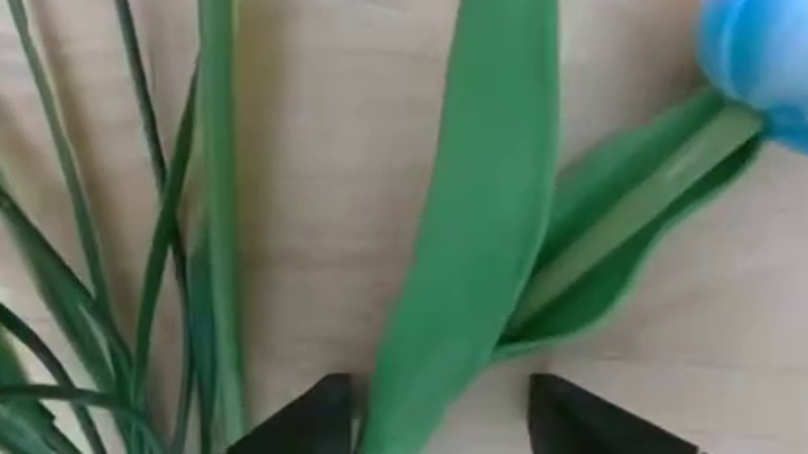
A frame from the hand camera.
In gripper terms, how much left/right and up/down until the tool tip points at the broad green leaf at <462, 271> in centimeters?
0.2cm right and 2.6cm up, roughly.

